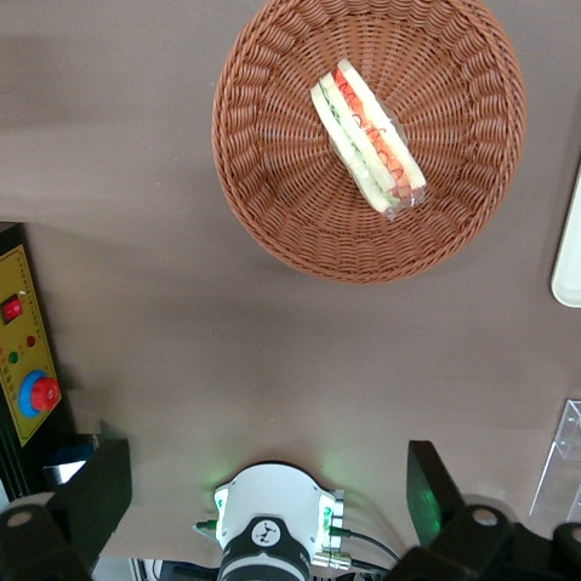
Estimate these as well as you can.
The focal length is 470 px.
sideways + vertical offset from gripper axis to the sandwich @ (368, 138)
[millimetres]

right by 66, up by 146

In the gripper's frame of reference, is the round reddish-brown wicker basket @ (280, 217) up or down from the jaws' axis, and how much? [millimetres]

up by 78

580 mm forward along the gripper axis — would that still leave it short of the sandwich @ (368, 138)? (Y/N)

N

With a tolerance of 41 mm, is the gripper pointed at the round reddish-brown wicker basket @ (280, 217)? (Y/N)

N

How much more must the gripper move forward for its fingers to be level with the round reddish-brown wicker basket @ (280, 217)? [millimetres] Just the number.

368

